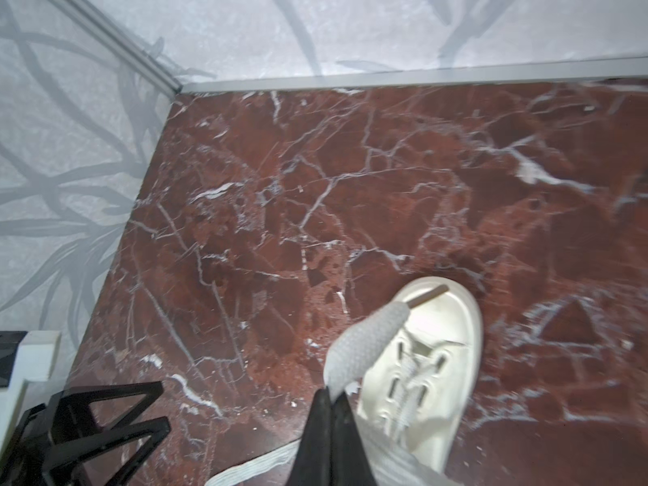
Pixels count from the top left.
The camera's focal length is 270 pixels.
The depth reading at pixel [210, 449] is 37.2 cm.
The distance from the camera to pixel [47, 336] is 21.6 cm.
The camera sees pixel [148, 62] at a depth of 58.6 cm.
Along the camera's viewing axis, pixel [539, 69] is 31.5 cm out.
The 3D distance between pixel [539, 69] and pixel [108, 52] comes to 73.3 cm.
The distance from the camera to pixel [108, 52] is 54.8 cm.
